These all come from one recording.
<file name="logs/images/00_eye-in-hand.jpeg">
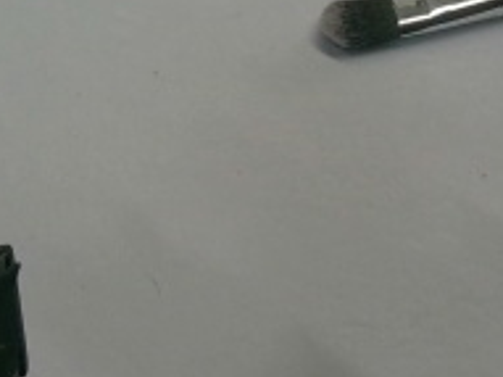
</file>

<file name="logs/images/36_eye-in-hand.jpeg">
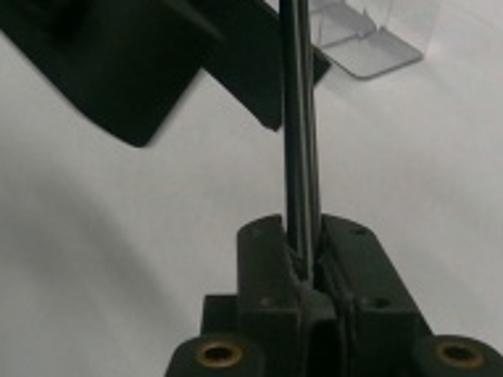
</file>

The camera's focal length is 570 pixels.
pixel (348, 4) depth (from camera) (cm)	34.6
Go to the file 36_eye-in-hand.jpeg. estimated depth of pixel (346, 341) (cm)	7.9
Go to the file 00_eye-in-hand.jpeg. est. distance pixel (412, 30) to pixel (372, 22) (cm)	1.4
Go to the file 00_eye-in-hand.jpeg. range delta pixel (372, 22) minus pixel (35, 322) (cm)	4.3
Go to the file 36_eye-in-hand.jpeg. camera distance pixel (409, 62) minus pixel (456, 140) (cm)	5.7
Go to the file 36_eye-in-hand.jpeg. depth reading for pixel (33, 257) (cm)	25.4
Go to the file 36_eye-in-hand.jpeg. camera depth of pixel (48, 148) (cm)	30.7
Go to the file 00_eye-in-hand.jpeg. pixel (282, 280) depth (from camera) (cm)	15.9
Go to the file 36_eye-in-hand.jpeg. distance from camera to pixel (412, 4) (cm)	35.0
